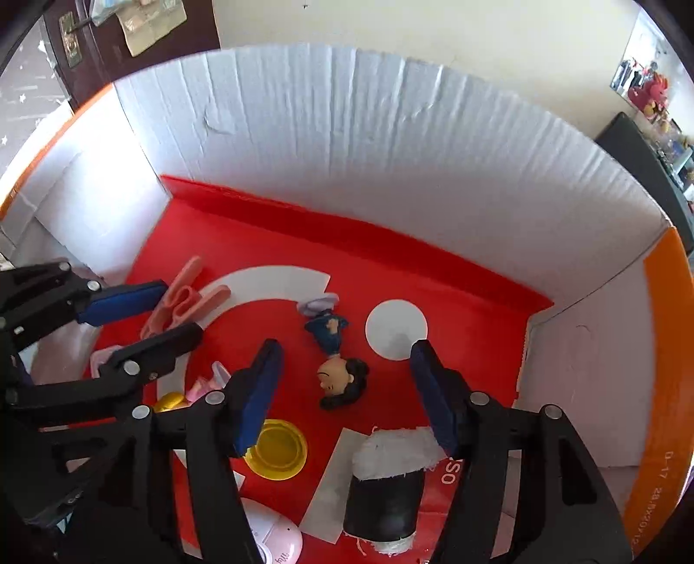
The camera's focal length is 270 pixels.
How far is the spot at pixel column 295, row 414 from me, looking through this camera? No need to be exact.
~5 inches.
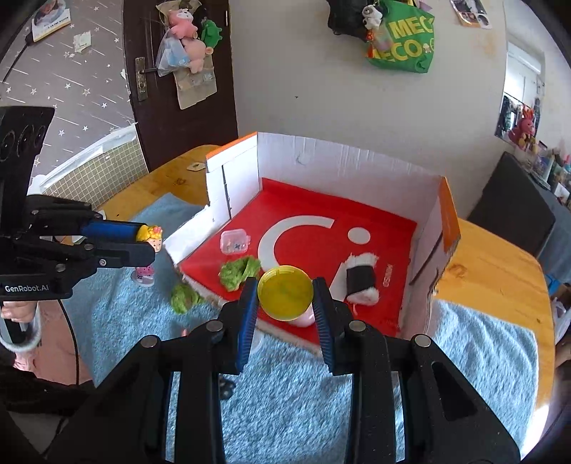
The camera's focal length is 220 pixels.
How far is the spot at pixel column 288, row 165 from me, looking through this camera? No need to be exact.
~13 inches.
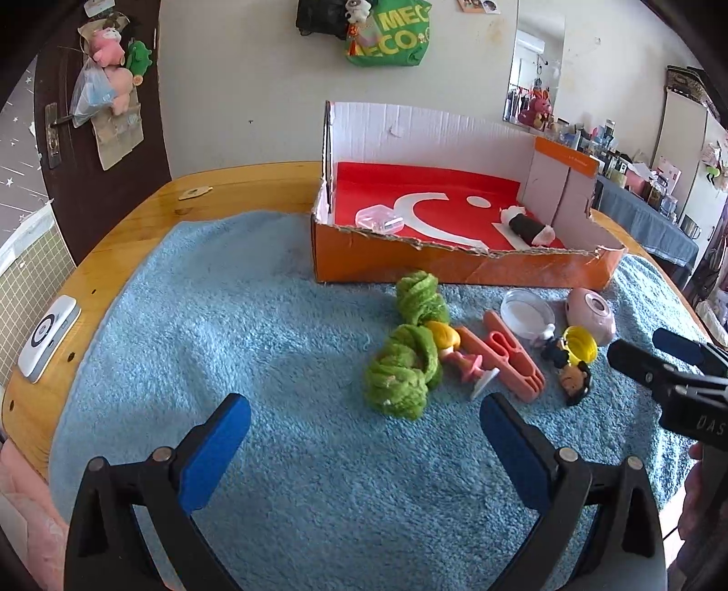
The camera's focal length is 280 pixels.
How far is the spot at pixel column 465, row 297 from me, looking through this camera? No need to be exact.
~7 inches.
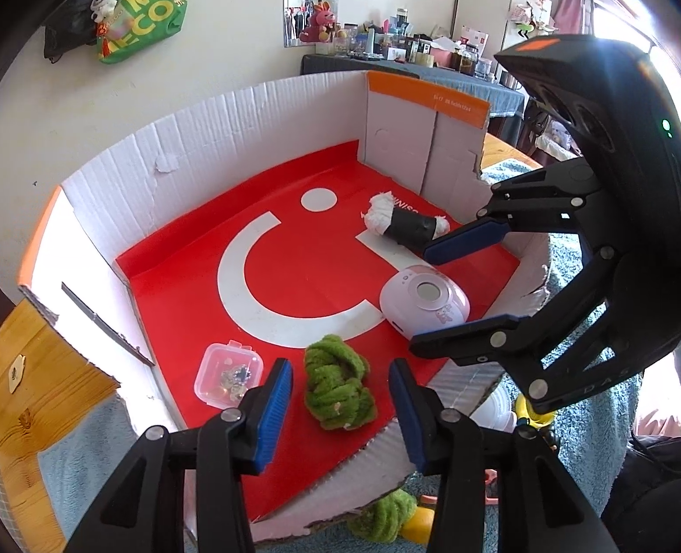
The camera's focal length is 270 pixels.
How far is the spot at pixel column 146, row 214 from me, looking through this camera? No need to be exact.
~6 inches.
